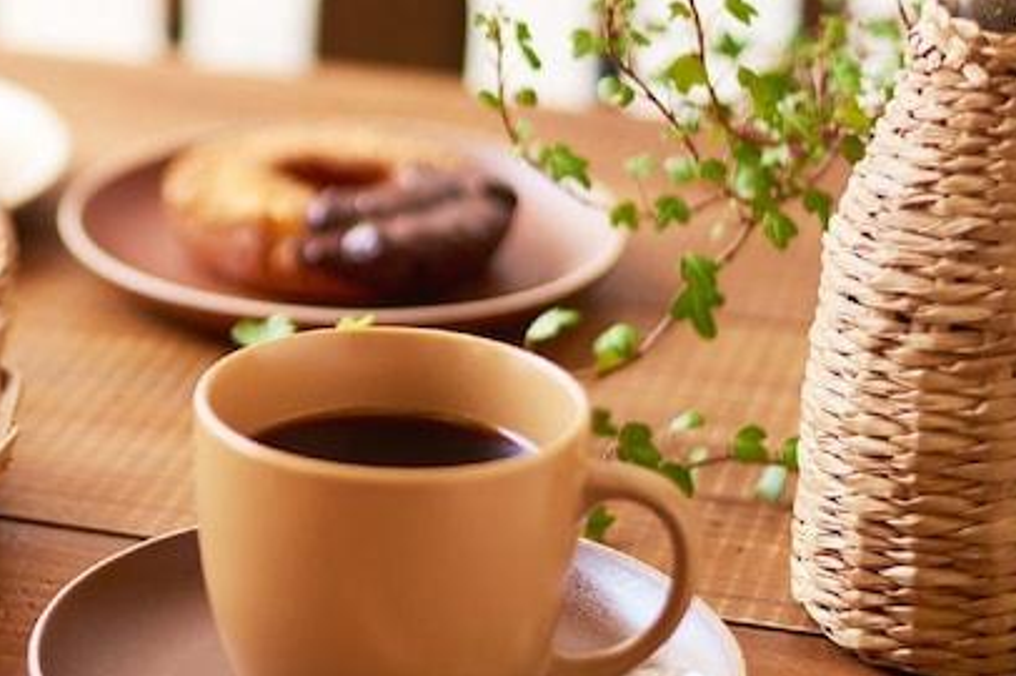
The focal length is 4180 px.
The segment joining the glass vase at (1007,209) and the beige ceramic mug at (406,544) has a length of 16.4cm.
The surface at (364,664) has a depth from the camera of 89.2cm.
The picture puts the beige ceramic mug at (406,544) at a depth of 87.9cm.
